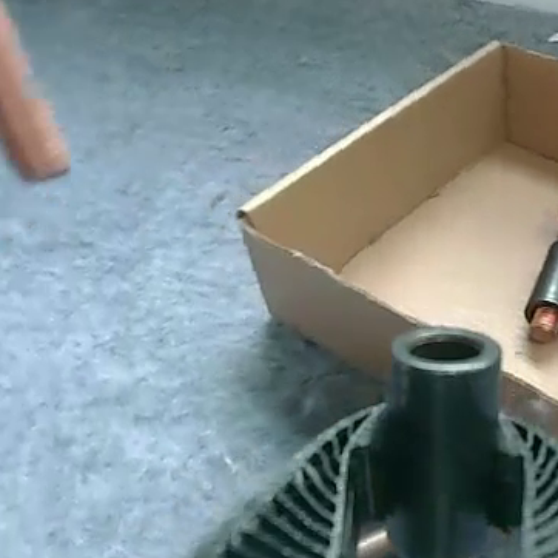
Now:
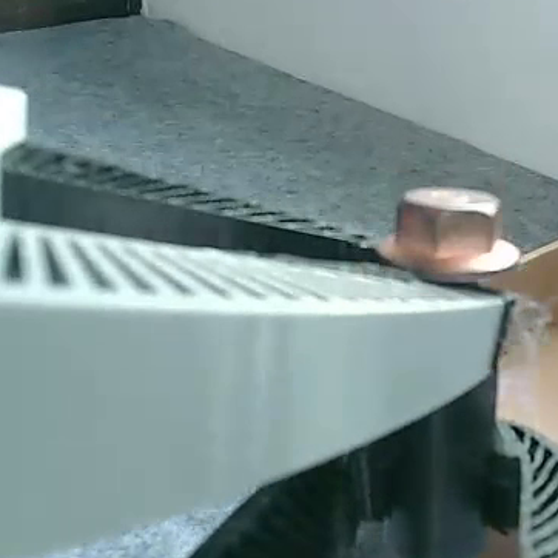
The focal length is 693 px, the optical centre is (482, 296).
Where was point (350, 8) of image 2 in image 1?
out of view
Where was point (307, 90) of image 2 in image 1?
out of view
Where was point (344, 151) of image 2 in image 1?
[229, 9]
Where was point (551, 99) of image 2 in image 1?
out of view
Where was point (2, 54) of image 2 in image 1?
out of view
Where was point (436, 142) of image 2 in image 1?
out of view
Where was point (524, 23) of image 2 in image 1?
out of view
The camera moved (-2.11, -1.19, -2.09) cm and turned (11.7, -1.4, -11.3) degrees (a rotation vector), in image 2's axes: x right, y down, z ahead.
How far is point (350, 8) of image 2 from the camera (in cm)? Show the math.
Same point in image 1: out of view, so can't triangulate
Estimated depth ≈ 55.8 cm
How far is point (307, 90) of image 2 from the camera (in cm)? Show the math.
Same point in image 1: out of view, so can't triangulate
Estimated depth ≈ 59.6 cm
